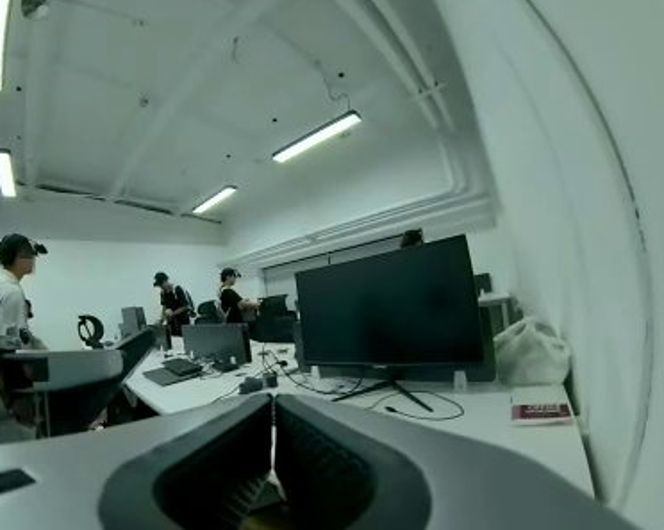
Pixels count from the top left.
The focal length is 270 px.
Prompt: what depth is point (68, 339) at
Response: 114.4 inches

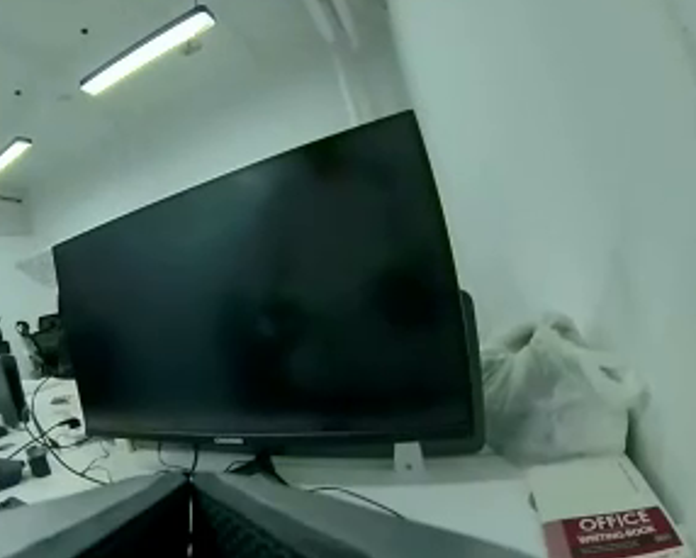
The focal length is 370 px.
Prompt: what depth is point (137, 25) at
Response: 93.8 inches

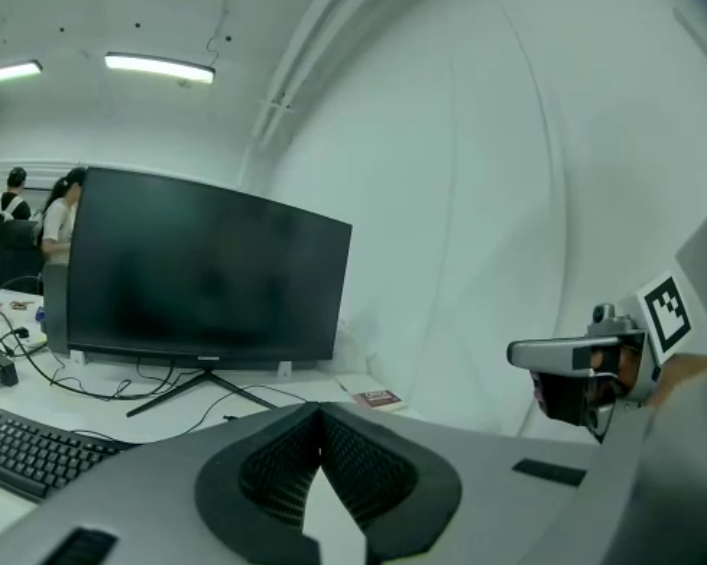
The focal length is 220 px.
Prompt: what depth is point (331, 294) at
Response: 21.2 inches

